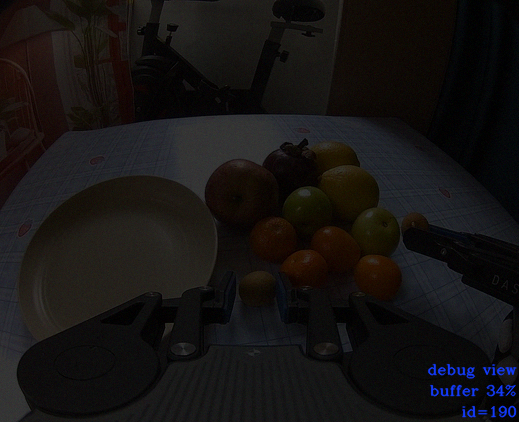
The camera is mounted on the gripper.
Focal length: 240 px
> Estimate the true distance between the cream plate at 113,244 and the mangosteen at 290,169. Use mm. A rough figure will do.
184
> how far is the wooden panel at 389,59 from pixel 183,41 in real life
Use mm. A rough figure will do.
1117
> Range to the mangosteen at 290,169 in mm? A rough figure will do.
228
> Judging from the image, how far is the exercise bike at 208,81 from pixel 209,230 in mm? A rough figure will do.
835
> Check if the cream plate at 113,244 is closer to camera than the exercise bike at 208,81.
yep
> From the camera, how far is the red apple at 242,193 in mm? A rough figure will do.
197
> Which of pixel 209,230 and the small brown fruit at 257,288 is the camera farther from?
pixel 209,230
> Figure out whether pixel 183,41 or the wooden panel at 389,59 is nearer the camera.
wooden panel at 389,59
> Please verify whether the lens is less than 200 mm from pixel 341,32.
nope
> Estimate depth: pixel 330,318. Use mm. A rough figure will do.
77
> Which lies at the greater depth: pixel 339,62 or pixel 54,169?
pixel 339,62
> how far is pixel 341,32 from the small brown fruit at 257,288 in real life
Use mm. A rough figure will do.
646
